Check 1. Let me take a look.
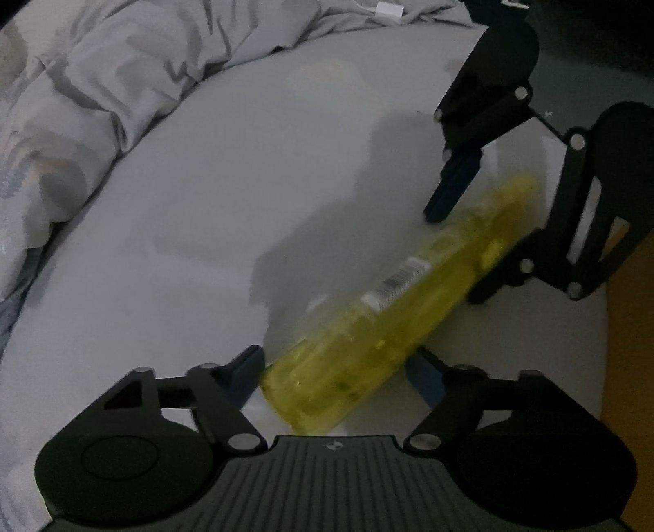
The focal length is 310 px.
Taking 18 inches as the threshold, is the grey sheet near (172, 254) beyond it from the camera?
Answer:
No
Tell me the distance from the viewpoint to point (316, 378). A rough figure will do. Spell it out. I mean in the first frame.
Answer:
Four inches
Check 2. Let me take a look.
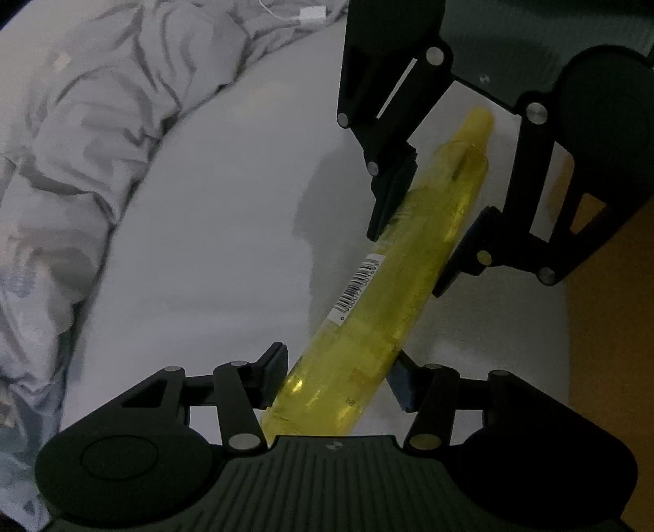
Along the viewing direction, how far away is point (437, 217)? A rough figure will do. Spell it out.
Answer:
Five inches
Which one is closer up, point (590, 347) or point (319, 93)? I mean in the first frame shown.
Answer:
Point (590, 347)
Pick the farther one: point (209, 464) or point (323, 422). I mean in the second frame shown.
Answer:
Point (323, 422)
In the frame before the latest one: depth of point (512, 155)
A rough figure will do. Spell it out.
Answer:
Nine inches
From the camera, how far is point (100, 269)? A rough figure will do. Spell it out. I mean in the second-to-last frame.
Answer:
Ten inches
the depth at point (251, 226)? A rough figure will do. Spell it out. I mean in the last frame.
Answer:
Eleven inches
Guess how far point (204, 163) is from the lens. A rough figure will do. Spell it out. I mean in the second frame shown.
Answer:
Fourteen inches
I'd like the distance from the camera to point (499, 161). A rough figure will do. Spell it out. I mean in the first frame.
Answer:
Nine inches
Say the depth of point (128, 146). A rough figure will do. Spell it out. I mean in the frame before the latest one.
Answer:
Fourteen inches
